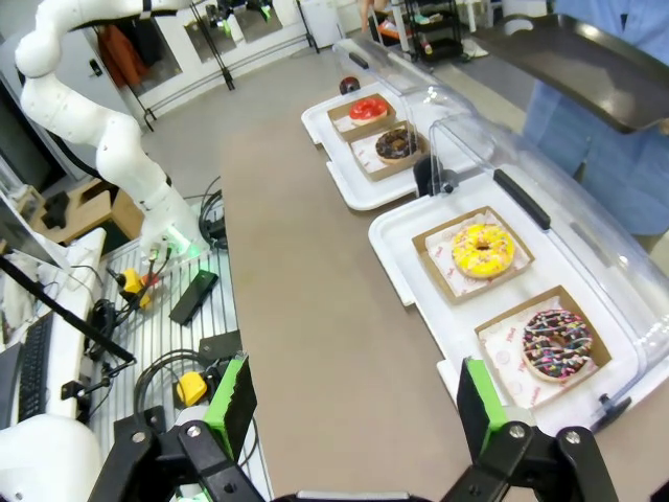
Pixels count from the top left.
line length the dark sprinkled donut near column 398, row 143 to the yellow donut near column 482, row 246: 31.6 centimeters
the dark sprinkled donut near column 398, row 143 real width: 8.6 centimeters
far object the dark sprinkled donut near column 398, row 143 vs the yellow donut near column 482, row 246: the dark sprinkled donut
